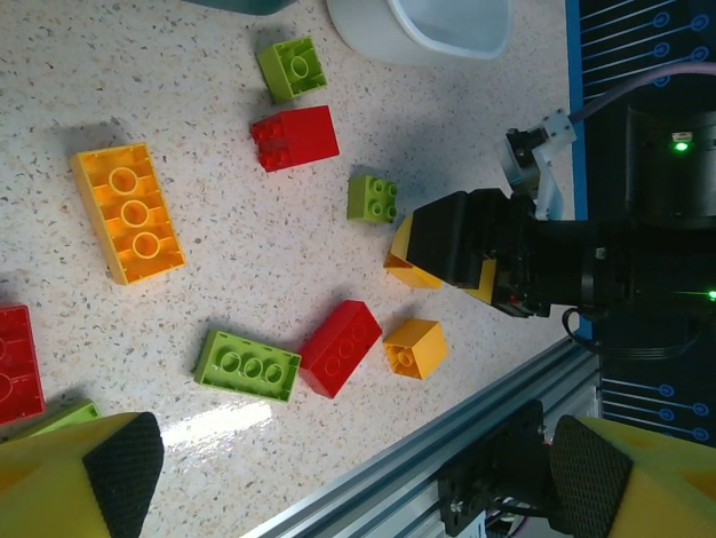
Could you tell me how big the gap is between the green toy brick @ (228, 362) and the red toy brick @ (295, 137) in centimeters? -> 10 centimetres
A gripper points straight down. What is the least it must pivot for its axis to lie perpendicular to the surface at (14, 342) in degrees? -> 9°
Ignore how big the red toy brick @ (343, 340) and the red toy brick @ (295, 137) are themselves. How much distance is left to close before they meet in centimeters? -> 10 centimetres
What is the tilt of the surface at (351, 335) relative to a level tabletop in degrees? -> 2°
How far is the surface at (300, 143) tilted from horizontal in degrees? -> 1°
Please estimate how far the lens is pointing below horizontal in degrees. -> 47°
